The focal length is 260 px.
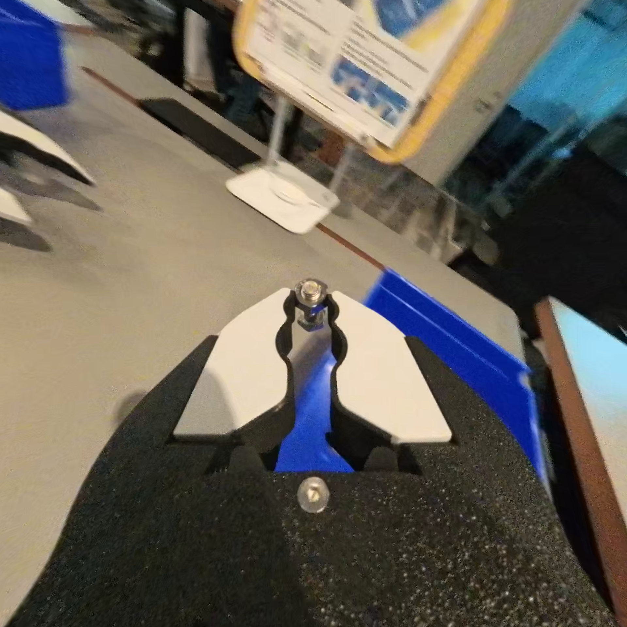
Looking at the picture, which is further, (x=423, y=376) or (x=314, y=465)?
(x=314, y=465)

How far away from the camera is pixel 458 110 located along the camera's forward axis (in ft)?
9.498

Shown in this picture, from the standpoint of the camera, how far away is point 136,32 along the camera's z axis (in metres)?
2.590

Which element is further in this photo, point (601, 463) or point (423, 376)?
point (601, 463)

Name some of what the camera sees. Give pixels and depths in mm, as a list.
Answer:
- yellow-framed sign (353,68): 383 mm
- dark mat (200,132): 554 mm
- blue bin (451,342): 341 mm
- nut (309,294): 129 mm

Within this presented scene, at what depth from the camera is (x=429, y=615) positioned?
3.6 cm

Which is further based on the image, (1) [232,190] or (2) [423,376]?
(1) [232,190]

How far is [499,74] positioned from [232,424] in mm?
3975

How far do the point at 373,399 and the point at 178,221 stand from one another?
41.0 centimetres

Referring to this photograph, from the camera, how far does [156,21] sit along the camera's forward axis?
298.7 cm

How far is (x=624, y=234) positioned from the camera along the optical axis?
0.829m

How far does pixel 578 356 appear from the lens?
1.506 feet

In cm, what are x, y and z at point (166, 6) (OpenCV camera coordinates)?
(-194.6, -407.5, 348.7)

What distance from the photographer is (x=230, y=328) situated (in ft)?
0.320

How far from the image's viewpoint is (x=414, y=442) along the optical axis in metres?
0.061

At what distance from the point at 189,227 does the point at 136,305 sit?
6.01 inches

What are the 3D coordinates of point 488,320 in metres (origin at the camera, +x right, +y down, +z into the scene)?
(0.367, 0.015, 0.552)

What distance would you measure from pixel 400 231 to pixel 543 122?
91.92 inches
